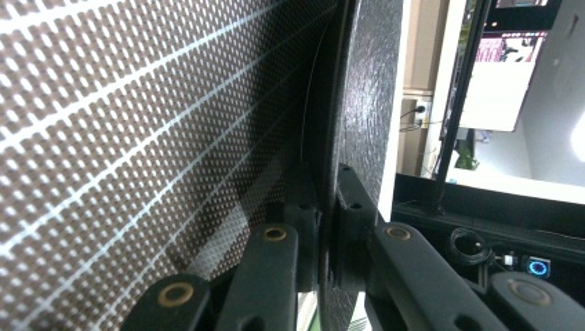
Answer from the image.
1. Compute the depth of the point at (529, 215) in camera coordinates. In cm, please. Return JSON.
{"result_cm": 128.9}
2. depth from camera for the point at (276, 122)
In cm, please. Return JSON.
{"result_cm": 11.5}
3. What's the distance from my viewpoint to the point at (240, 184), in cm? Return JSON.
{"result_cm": 10.0}
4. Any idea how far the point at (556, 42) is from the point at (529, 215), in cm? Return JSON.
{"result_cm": 297.0}
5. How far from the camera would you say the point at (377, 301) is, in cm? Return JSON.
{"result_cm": 7.0}
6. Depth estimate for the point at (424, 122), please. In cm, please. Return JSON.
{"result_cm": 162.0}
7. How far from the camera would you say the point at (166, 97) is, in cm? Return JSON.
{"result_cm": 6.4}
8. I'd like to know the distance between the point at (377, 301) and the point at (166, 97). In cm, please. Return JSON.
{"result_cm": 6.7}
